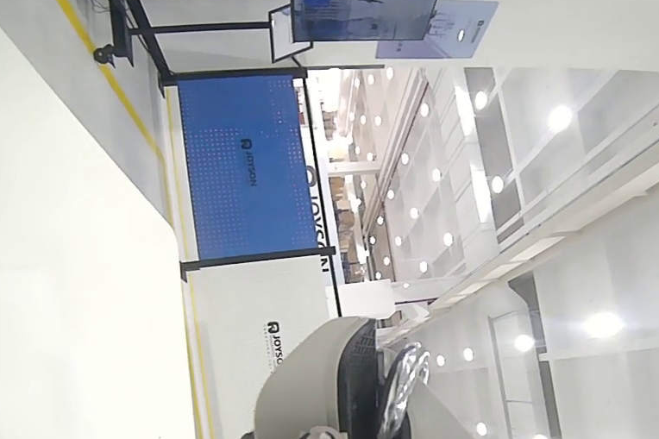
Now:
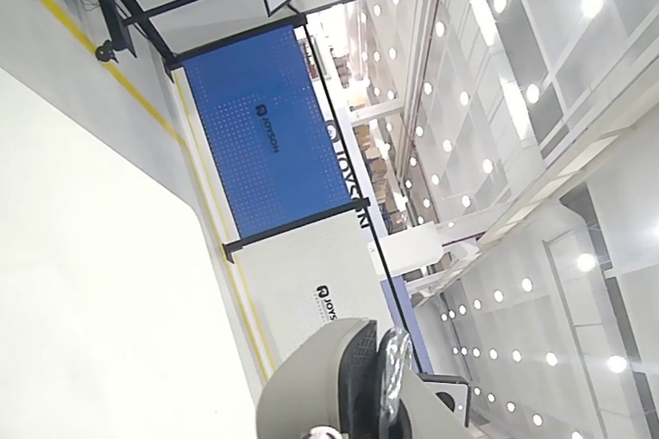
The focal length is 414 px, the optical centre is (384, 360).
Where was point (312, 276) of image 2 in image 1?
[265, 310]
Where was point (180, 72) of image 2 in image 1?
[173, 89]
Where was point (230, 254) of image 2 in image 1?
[185, 273]
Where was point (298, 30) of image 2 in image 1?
[296, 80]
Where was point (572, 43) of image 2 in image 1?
[537, 149]
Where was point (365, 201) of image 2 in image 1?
[331, 249]
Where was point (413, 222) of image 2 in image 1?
[371, 276]
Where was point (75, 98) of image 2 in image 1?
[63, 91]
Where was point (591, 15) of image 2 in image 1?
[557, 129]
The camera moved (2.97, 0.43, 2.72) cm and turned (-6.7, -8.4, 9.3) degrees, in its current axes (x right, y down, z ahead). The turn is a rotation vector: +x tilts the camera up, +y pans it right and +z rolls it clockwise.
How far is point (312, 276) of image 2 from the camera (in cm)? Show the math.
Same point in image 1: (265, 310)
Lens distortion: small
Without the rotation = (265, 310) rotated by (6.7, 8.4, -9.3) degrees = (317, 277)
Parallax in x = 317 − 312 = 5 px, too small to triangulate
Estimated depth ≈ 317.4 cm
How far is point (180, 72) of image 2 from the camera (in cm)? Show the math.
Same point in image 1: (173, 89)
Lens distortion: too large to triangulate
Estimated depth ≈ 309.4 cm
